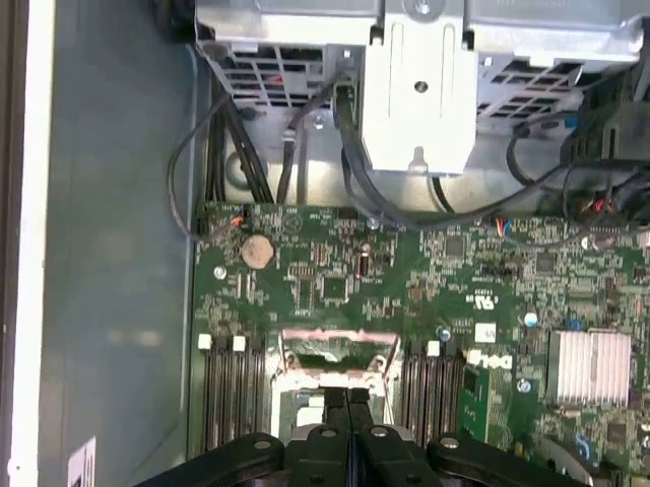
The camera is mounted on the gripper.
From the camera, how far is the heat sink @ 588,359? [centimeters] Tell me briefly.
It's 24.6 centimeters away.
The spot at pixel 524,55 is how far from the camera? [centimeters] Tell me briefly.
The depth is 17.3 centimeters.
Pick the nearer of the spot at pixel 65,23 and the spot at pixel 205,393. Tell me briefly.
The spot at pixel 65,23 is closer to the camera.
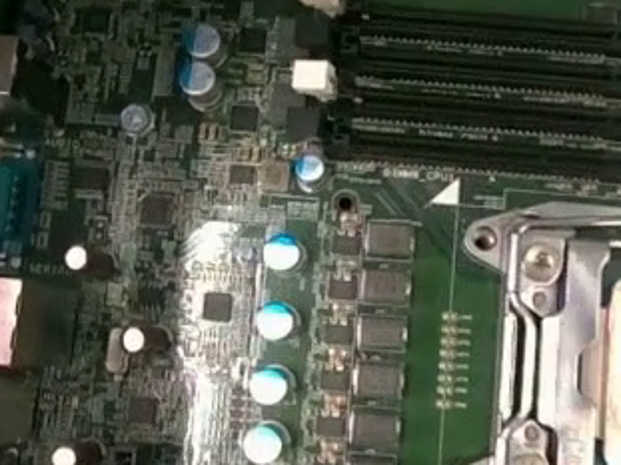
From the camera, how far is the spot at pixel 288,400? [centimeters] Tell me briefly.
It's 17.6 centimeters away.
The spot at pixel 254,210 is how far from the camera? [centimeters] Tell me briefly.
The depth is 18.5 centimeters.
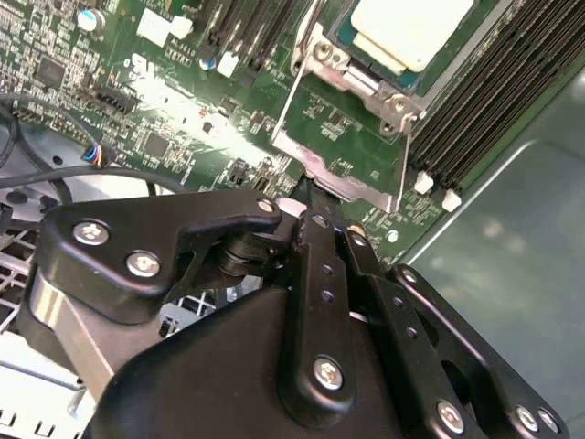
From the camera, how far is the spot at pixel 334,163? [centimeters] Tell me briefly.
It's 20.2 centimeters away.
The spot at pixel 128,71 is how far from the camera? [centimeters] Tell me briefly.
The depth is 17.7 centimeters.
